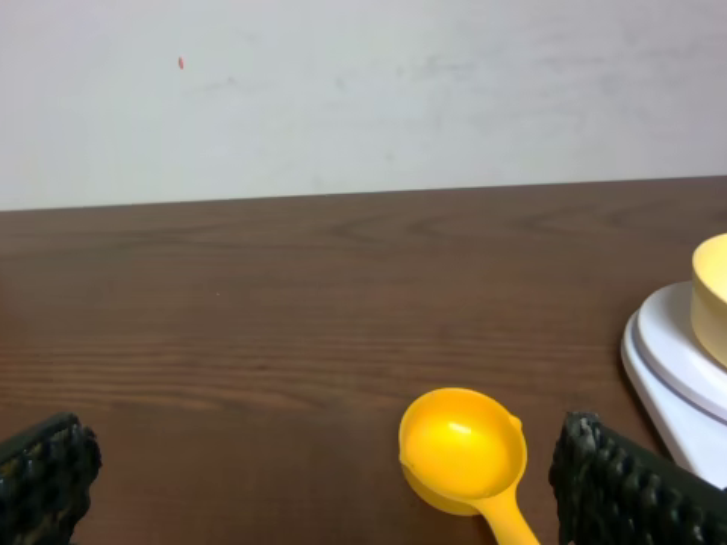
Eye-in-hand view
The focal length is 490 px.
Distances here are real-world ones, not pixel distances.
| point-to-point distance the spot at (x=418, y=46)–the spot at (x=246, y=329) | 35.6cm. |
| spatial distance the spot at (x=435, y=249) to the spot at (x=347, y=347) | 16.6cm. |
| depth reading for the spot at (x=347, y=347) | 36.9cm. |
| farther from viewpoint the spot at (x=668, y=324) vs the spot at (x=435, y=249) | The spot at (x=435, y=249). |
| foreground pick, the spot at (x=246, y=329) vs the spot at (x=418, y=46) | The spot at (x=246, y=329). |
